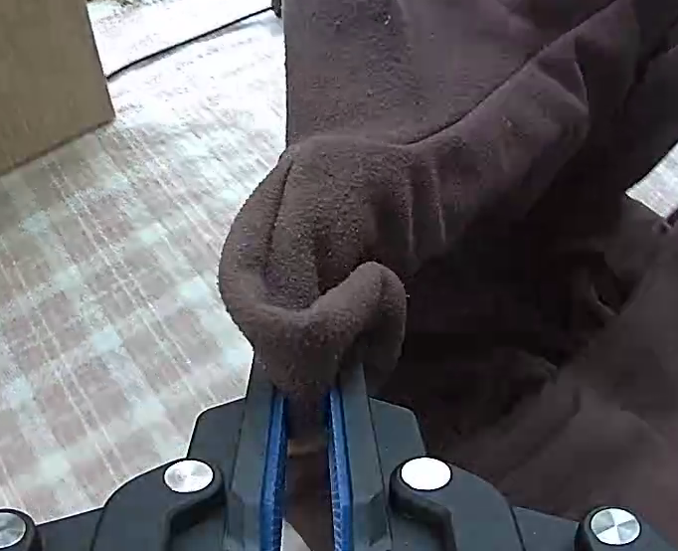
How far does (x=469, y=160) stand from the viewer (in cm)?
14.6

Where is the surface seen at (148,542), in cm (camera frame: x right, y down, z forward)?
(-2.2, 3.2, 6.5)

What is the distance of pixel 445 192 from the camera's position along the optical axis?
14.4cm

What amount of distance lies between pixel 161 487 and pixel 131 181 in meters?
0.26

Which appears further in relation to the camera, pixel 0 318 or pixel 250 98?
pixel 250 98

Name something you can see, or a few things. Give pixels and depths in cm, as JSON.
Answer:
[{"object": "checked cloth", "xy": [81, 275], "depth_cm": 27.5}, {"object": "brown fleece garment", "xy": [476, 76], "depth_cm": 15.5}]

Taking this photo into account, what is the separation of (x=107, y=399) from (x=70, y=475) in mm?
38

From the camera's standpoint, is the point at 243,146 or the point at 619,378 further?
the point at 243,146

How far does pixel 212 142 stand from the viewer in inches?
13.01

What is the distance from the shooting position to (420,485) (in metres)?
0.08

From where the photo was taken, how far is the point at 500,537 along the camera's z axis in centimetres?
6.6

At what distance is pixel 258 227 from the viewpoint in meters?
0.12

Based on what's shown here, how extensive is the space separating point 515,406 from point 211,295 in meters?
0.14

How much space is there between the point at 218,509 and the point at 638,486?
0.699 feet

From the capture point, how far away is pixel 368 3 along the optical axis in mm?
153

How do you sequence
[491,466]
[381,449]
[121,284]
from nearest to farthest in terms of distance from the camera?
[381,449] < [491,466] < [121,284]

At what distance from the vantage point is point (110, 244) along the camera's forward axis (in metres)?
0.29

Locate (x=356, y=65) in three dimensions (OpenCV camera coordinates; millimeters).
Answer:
(5, -53, 147)
